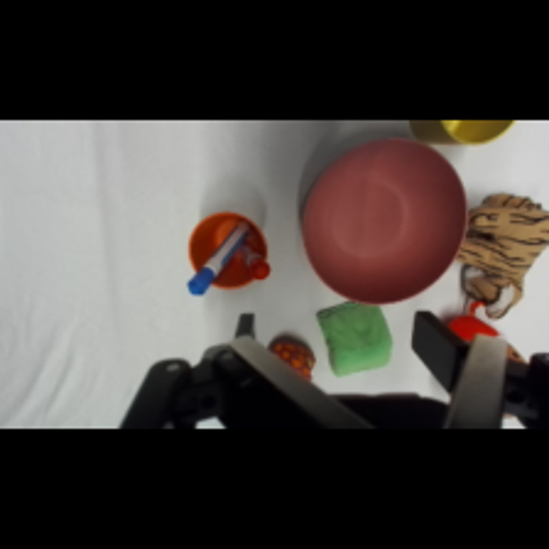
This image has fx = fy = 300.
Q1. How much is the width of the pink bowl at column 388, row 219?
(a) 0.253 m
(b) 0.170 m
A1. b

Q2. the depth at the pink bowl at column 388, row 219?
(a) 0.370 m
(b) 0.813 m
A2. a

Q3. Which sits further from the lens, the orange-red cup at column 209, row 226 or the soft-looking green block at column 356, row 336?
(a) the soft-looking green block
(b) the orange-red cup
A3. a

